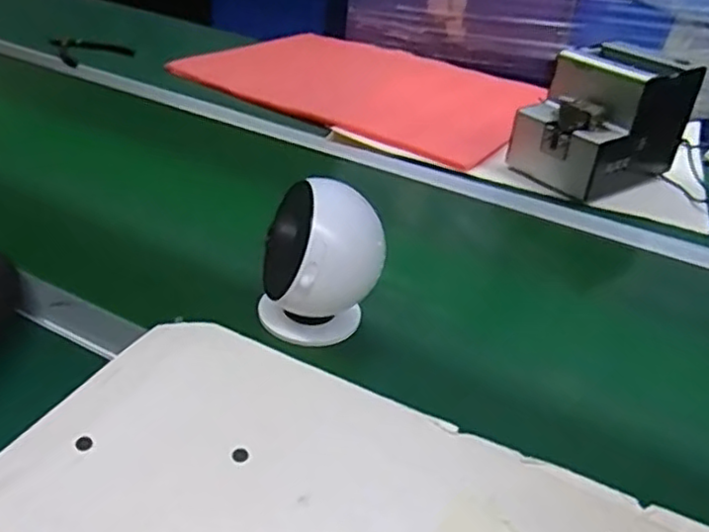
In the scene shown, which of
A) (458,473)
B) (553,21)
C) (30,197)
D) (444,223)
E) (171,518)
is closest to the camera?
(171,518)

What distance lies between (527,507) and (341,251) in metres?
0.213

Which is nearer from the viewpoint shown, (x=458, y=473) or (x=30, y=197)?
(x=458, y=473)

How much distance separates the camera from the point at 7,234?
84.1 centimetres

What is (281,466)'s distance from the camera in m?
0.427

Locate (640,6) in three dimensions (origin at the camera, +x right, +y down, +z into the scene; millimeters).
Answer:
(448, -408, 1068)

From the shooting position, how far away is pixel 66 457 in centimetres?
41.6

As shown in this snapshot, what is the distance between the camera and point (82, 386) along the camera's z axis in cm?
46.5

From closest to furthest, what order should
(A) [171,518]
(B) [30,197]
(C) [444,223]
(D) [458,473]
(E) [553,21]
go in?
(A) [171,518]
(D) [458,473]
(B) [30,197]
(E) [553,21]
(C) [444,223]

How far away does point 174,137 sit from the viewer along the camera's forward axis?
0.895 metres

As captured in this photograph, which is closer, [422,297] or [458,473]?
[458,473]

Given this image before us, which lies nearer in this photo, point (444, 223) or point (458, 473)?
point (458, 473)

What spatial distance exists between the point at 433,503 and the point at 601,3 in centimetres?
94.9

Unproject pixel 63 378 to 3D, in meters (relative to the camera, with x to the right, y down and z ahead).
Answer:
(-0.209, 0.081, 0.469)

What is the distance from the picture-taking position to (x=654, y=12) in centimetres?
106.4

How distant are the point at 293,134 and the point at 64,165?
0.307 metres

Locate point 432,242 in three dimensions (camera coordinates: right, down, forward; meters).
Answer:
(0.150, -0.045, 1.296)

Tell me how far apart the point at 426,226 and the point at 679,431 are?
572mm

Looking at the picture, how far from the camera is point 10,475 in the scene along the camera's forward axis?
1.310 ft

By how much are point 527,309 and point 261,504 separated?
0.949 meters

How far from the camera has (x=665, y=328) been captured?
1177 millimetres

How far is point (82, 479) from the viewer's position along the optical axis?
0.405 m

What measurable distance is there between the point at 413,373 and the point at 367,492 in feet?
3.113
